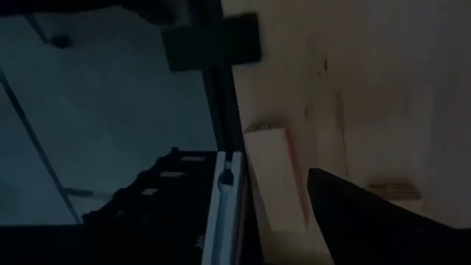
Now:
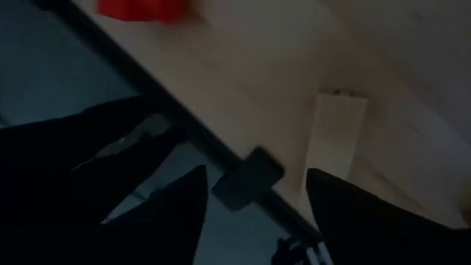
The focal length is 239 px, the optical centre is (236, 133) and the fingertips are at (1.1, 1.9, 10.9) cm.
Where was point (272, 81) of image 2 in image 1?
out of view
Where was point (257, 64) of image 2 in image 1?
out of view
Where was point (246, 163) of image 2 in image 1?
[226, 20]
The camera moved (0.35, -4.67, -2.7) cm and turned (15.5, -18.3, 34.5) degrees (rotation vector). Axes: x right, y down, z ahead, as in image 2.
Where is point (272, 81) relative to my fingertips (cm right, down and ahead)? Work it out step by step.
Match in image 1: out of view, so can't triangulate
Depth by eye ≈ 14.1 cm
Right of the camera = (x − centre x) × depth / focal length = (272 − 236) × 14.1 / 239 = 2.1 cm
Down from the camera = (y − centre y) × depth / focal length = (81 − 133) × 14.1 / 239 = -3.1 cm
Offset = (right, down, depth) − fingertips = (2.1, -3.1, 14.1) − (1.1, 1.9, 10.9) = (1.0, -5.0, 3.2) cm
Would closing now pinch that exact spot? no
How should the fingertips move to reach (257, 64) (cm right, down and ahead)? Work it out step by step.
Match in image 1: out of view, so can't triangulate
Depth by eye ≈ 14.0 cm
Right of the camera = (x − centre x) × depth / focal length = (257 − 236) × 14.0 / 239 = 1.2 cm
Down from the camera = (y − centre y) × depth / focal length = (64 − 133) × 14.0 / 239 = -4.0 cm
Offset = (right, down, depth) − fingertips = (1.2, -4.0, 14.0) − (1.1, 1.9, 10.9) = (0.1, -5.9, 3.1) cm
Would closing now pinch that exact spot? no
